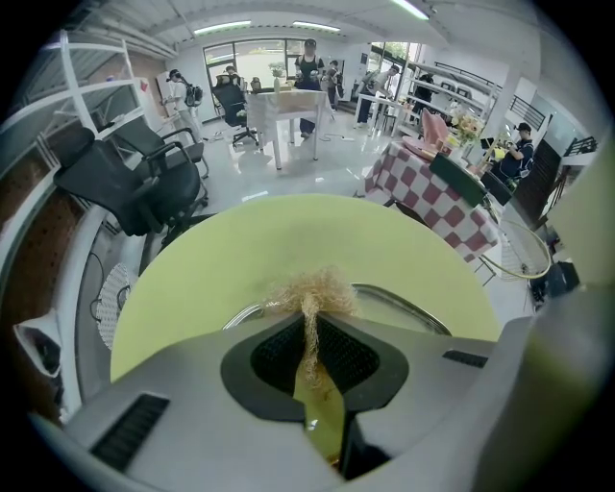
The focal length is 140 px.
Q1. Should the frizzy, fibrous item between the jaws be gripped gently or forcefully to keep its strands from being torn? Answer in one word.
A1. Gently

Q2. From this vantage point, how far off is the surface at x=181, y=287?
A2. Around 13.8 centimeters

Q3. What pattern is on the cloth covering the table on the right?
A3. Red and white checks

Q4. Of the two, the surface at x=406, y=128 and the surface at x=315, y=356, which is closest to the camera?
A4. The surface at x=315, y=356

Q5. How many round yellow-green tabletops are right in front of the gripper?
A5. There is one round yellow-green tabletop in front of the gripper.

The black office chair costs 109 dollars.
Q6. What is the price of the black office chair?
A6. The black office chair costs 109 dollars.

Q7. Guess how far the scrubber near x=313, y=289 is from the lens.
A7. Around 11.1 centimeters

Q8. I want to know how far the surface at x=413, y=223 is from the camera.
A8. Around 20.8 centimeters

